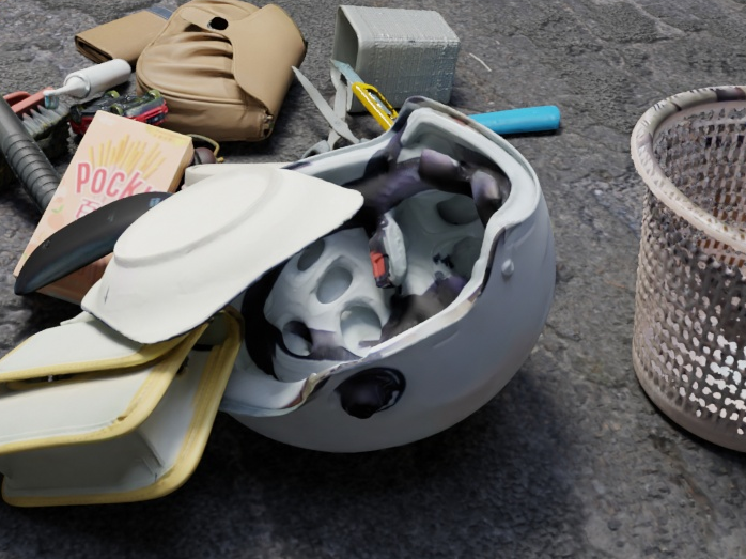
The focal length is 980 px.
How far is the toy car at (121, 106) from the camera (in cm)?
90.8
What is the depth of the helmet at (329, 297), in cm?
65.1
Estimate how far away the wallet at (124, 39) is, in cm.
109.7
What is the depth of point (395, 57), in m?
0.990
